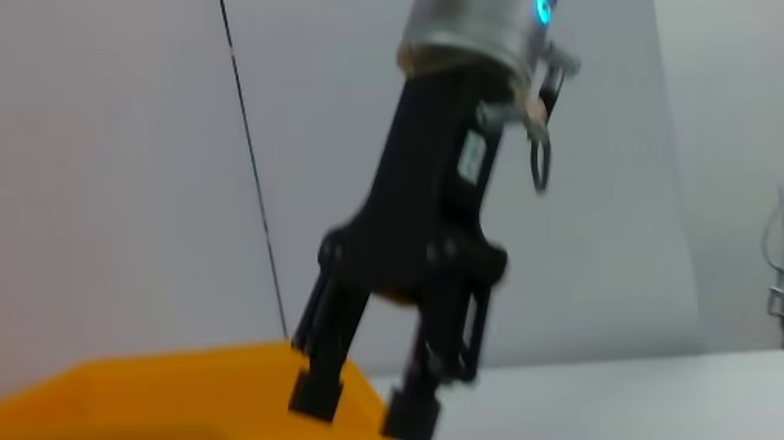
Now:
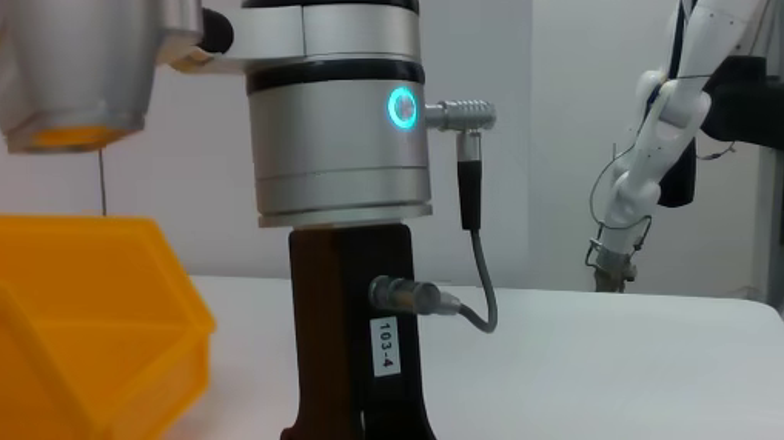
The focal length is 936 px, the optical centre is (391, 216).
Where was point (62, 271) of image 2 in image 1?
[259, 394]
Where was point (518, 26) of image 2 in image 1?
[651, 99]
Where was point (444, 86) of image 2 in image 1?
[587, 167]
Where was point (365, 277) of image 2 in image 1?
moved
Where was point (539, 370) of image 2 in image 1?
[727, 439]
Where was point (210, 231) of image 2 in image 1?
[383, 334]
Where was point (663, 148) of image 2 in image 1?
out of view
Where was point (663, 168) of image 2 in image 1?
out of view
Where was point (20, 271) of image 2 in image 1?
[224, 398]
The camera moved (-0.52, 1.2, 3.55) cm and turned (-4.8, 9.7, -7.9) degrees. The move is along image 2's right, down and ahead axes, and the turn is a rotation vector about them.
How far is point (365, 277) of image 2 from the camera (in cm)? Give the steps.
Same point in image 1: it moved, so can't triangulate
Estimated depth: about 27.2 cm
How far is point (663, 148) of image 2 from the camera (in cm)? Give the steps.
Same point in image 1: out of view, so can't triangulate
Estimated depth: about 181.9 cm
